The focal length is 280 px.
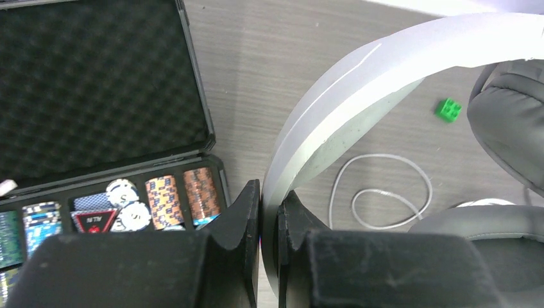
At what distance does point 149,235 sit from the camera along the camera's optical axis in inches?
1.33

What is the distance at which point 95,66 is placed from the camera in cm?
32.6

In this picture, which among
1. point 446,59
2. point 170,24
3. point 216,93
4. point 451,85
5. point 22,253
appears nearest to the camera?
point 446,59

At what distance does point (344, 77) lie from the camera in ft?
0.330

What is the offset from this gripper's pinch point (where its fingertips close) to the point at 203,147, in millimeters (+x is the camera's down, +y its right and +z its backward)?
(-29, -96, -247)

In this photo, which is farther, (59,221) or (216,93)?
(216,93)

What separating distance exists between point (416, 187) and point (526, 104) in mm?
411

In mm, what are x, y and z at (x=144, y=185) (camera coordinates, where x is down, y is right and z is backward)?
(42, -176, -383)

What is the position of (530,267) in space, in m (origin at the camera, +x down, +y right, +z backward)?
(0.060, 0.138, -0.147)

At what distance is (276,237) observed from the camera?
11.6cm

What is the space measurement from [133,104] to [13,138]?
0.499 feet

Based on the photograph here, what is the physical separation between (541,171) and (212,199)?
33.6cm

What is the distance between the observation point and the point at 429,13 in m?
0.541

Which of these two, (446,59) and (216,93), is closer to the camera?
(446,59)

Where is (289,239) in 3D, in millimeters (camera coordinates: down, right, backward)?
(22, 5, -74)

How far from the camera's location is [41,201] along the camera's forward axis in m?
0.364

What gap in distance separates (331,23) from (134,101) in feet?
1.217

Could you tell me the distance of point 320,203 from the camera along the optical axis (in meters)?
0.466

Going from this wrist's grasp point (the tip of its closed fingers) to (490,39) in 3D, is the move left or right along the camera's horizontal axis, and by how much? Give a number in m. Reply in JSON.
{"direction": "right", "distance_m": 0.066}

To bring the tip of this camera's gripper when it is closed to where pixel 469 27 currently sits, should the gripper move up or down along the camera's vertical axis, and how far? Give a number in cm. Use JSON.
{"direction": "up", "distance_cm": 5.7}

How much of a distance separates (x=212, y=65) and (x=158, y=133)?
161 millimetres

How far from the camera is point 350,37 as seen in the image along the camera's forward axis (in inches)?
20.18

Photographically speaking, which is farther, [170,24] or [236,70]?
[236,70]

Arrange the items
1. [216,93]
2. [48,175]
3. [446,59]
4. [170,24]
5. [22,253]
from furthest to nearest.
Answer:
1. [216,93]
2. [48,175]
3. [22,253]
4. [170,24]
5. [446,59]

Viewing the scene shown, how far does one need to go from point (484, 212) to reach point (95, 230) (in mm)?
419

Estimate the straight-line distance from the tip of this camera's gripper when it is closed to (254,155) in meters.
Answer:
0.315

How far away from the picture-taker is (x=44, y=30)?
11.54 inches
